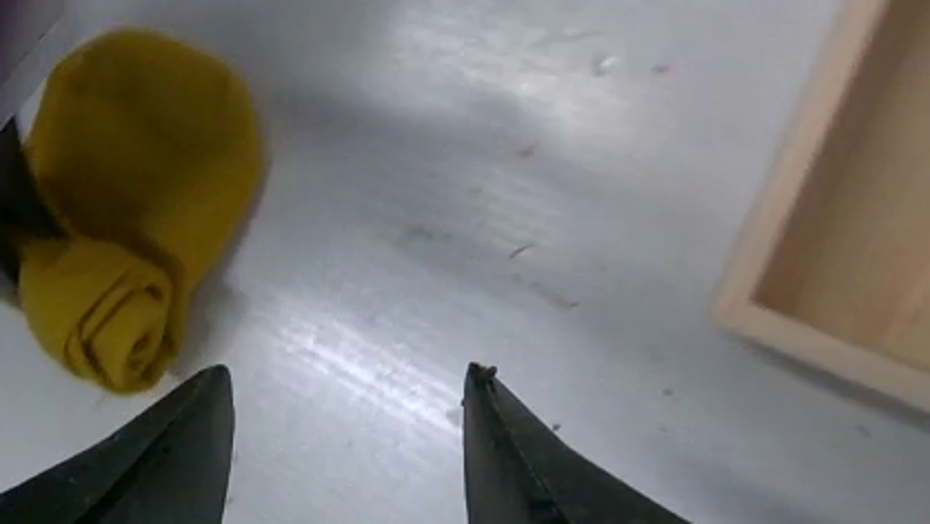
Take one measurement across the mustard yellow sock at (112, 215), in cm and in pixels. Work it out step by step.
True span ≈ 10.3 cm
Endpoints: (47, 349), (195, 48)
Span in pixels = √((195 − 47)² + (349 − 48)²) = 335 px
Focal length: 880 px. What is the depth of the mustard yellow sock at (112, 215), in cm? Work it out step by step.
Depth = focal length × true span ÷ span in pixels = 880 × 10.3 ÷ 335 = 27.1 cm
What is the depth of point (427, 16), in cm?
25.5
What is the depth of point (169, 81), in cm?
27.4
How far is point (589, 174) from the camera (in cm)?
23.9
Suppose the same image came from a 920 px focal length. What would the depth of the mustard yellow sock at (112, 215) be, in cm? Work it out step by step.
Depth = focal length × true span ÷ span in pixels = 920 × 10.3 ÷ 335 = 28.3 cm
